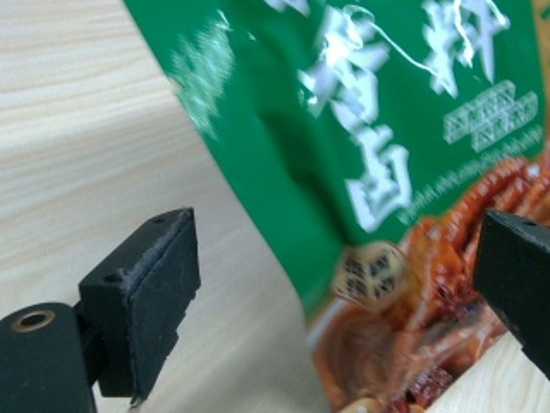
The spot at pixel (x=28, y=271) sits 6.1 inches from the camera.
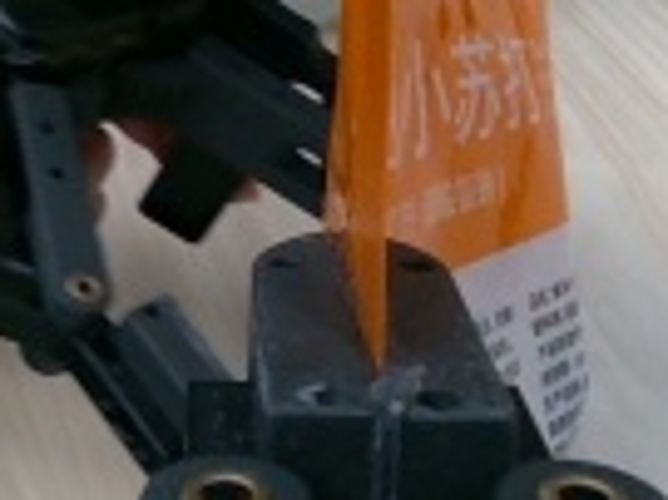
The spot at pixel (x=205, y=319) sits 11.9 inches from the camera.
